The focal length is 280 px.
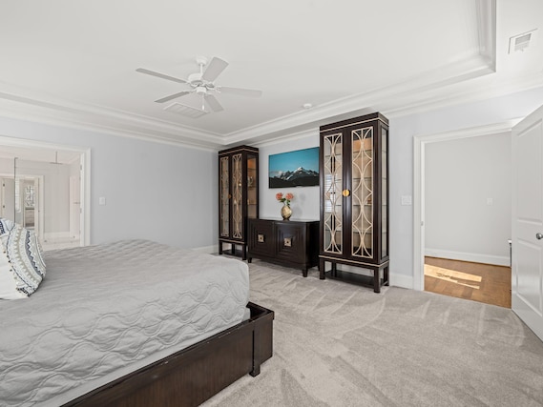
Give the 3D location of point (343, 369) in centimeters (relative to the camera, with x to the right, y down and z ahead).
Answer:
(48, 112, 189)

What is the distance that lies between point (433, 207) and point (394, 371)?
458cm

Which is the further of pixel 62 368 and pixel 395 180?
pixel 395 180

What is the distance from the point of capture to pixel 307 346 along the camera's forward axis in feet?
7.08

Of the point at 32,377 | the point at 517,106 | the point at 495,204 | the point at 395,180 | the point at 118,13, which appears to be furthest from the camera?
the point at 495,204

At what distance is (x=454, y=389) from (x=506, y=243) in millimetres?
4238

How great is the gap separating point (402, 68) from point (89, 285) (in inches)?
127

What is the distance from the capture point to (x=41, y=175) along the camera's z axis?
4.64 metres

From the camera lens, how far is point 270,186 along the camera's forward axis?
17.4 feet

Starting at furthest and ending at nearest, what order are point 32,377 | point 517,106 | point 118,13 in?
point 517,106, point 118,13, point 32,377

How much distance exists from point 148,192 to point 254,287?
2691 mm

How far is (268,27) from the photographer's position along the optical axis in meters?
2.12

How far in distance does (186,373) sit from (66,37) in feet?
8.72

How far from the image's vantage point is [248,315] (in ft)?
6.43

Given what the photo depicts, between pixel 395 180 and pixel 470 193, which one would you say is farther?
pixel 470 193

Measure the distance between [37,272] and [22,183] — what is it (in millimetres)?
4361

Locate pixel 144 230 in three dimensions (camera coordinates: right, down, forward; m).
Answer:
(-2.27, 0.48, 4.82)

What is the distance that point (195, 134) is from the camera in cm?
493

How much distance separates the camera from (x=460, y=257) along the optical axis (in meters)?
5.30

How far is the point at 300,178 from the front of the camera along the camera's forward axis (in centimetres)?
486

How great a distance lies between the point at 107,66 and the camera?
2627 mm

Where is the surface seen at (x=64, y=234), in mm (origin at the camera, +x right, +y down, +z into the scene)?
(-3436, 521, 4412)

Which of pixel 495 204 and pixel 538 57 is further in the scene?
pixel 495 204
